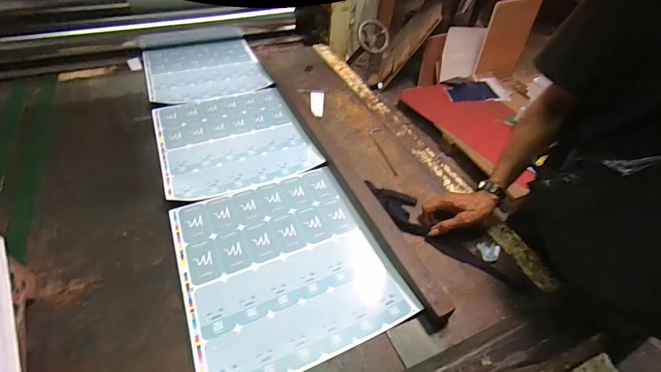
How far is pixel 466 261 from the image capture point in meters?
0.67

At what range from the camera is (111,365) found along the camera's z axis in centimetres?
48.9

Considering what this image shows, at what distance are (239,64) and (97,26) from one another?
479 millimetres

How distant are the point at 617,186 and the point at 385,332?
408 millimetres

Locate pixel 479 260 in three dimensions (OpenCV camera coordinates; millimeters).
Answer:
(289, 144, 648)

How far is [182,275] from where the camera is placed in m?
0.59

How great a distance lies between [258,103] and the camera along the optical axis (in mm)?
974

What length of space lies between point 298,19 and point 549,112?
1021 millimetres

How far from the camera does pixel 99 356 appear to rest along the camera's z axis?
0.49 m

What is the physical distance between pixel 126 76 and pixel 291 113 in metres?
0.56

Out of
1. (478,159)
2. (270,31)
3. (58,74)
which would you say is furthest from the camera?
(478,159)

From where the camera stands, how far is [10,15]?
3.243ft

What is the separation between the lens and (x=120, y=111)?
0.91m

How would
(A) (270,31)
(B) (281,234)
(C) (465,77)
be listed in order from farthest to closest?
1. (C) (465,77)
2. (A) (270,31)
3. (B) (281,234)

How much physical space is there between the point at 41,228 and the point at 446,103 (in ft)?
7.65

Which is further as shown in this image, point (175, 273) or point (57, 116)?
point (57, 116)

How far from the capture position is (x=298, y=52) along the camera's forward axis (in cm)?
125.7

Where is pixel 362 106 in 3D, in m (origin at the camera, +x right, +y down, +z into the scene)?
(0.097, -0.241, 1.007)

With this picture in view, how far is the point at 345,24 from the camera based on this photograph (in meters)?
1.27

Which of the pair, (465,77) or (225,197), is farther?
(465,77)

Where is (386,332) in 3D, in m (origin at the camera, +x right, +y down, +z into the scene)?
(0.091, 0.237, 0.540)

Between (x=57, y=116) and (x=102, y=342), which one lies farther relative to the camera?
(x=57, y=116)

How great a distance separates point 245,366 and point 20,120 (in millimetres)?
883
